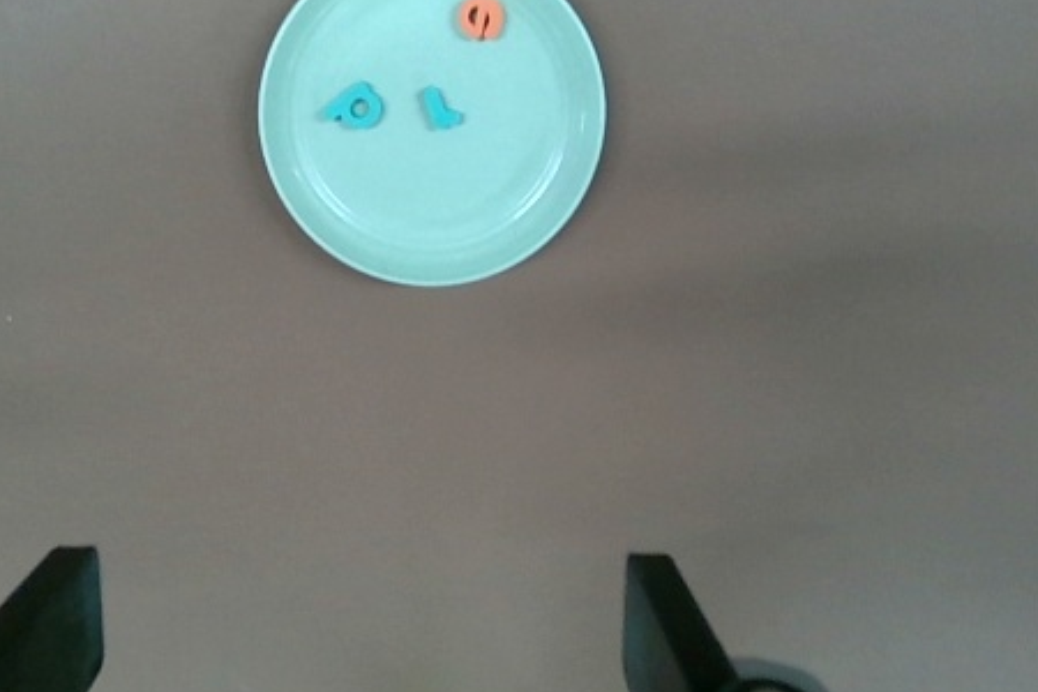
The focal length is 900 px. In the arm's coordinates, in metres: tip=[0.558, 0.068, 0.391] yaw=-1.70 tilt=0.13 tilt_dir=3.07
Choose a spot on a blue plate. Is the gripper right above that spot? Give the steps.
Blue plate: pixel (432, 153)
Going straight down, the gripper lands at: (401, 192)
Offset right in the picture ≈ 0.019 m
Offset up in the picture ≈ 0.024 m
Picture right, in the arm's axes = (cos(yaw), sin(yaw)) = (cos(-1.70), sin(-1.70)) = (-0.129, -0.992)
Picture up, in the arm's axes = (-sin(yaw), cos(yaw)) = (0.992, -0.129)
Move = offset right × picture right + offset up × picture up = 0.019 × (-0.129, -0.992) + 0.024 × (0.992, -0.129) = (0.021, -0.022) m
Goal = tip + move = (0.558, 0.068) + (0.021, -0.022) = (0.579, 0.046) m
Distance to move = √(0.021² + (-0.022)²) = 0.030 m
Lined up (within 0.02 m)? 0.030 ≥ 0.02, so no
